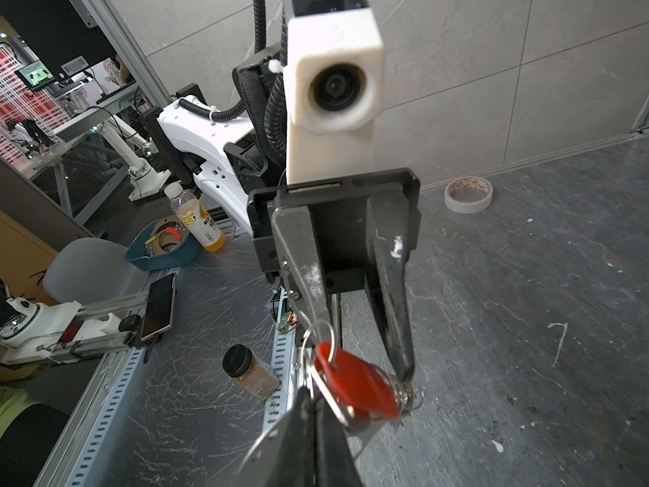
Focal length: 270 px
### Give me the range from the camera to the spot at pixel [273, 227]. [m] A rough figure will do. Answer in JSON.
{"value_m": 0.14}

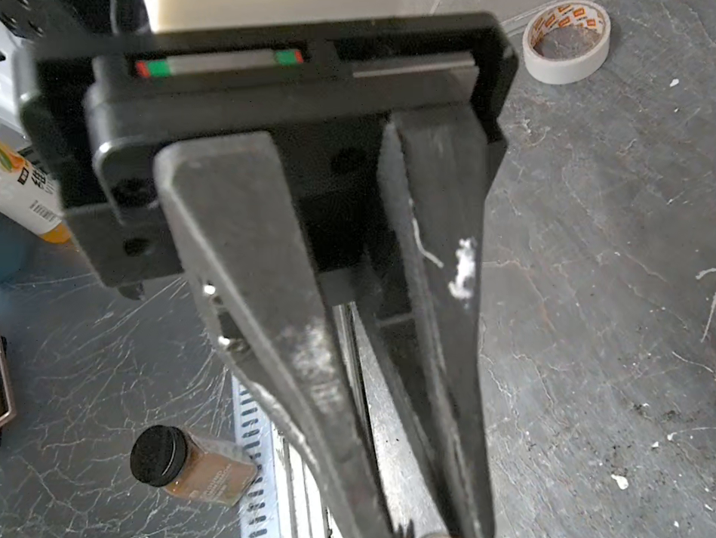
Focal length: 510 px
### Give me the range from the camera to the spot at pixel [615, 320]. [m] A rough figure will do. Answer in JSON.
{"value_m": 0.42}

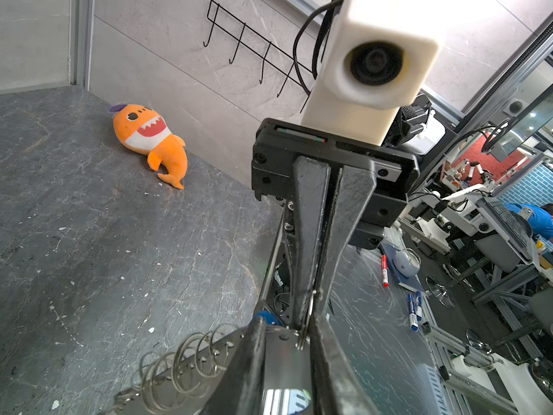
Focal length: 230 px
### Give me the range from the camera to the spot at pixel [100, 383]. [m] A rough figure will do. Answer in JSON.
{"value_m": 0.32}

